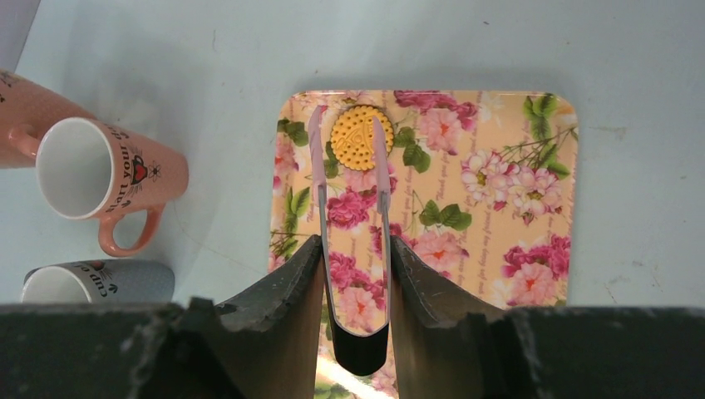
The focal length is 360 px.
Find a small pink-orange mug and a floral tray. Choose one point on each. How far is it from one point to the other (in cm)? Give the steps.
Small pink-orange mug: pixel (96, 160), depth ≈ 26.5 cm
Floral tray: pixel (483, 155), depth ≈ 25.8 cm
Difference across the image ≈ 28.6 cm
Depth difference = 26.5 − 25.8 = 0.7 cm
Total distance = √(difference across the image² + depth difference²) = √(28.6² + 0.7²) = 28.6 cm
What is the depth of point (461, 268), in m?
0.261
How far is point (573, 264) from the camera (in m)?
0.248
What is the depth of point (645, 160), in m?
0.237
